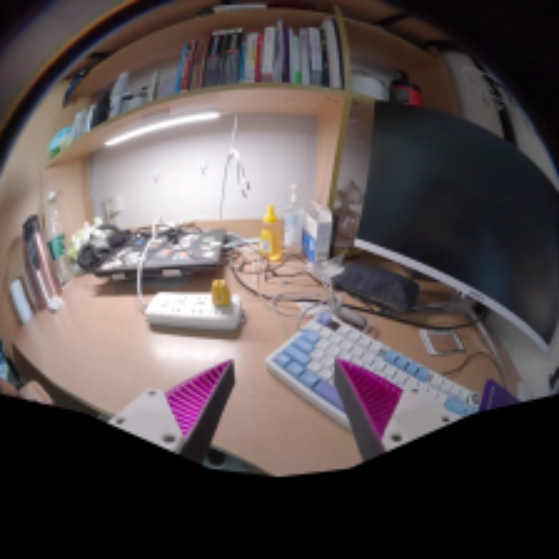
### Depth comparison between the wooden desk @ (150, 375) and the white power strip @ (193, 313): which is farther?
white power strip

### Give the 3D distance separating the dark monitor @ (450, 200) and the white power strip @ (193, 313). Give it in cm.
51.6

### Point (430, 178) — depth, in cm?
31.0

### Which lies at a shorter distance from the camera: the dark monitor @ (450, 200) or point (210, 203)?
dark monitor @ (450, 200)

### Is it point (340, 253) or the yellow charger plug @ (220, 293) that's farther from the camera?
point (340, 253)

